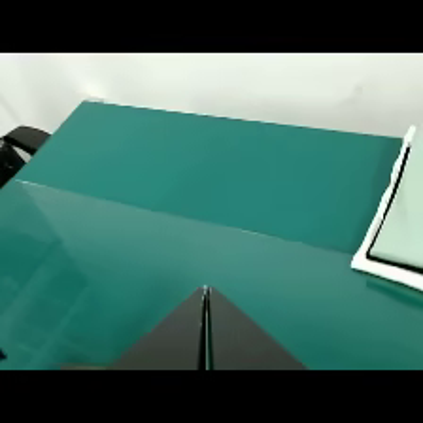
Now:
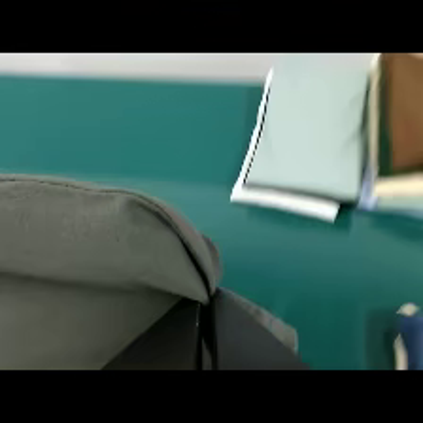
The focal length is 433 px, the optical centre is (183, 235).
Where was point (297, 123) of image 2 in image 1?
out of view
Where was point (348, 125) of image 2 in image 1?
out of view
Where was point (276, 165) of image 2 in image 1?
[410, 238]
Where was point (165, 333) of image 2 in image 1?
on the gripper
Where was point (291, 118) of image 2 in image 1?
out of view
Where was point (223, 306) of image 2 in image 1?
on the gripper
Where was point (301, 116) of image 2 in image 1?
out of view
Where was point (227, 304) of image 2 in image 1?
on the gripper
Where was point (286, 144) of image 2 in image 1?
out of view
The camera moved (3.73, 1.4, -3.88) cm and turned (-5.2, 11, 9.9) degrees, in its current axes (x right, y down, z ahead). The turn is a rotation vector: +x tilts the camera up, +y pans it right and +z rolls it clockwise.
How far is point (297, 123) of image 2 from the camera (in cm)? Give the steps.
Same point in image 1: out of view, so can't triangulate
Depth ≈ 69.7 cm
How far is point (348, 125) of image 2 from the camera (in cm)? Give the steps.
Same point in image 1: out of view, so can't triangulate
Depth ≈ 68.6 cm
